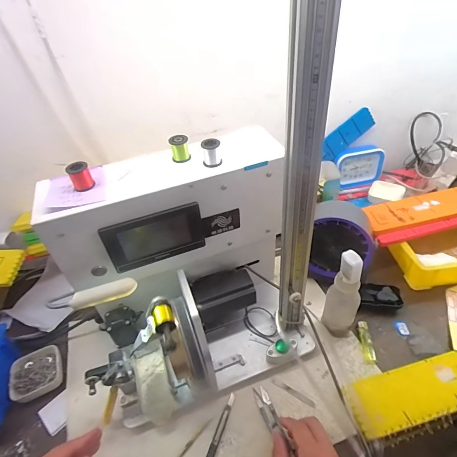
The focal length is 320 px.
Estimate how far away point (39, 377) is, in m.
0.554
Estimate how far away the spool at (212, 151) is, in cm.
43.8
